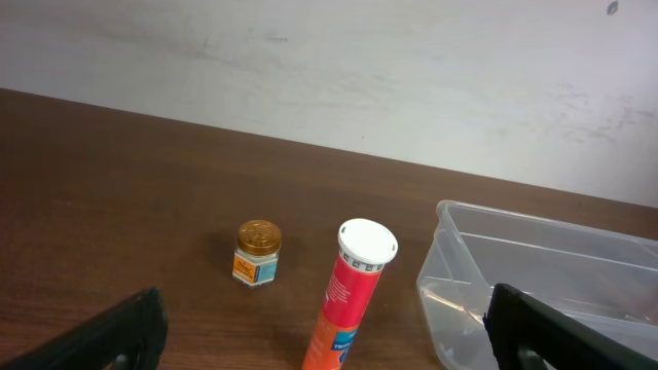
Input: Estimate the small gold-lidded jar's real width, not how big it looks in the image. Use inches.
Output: 1.5in.
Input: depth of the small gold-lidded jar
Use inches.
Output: 11.8in.
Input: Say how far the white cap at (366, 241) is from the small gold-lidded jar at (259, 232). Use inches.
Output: 5.7in.
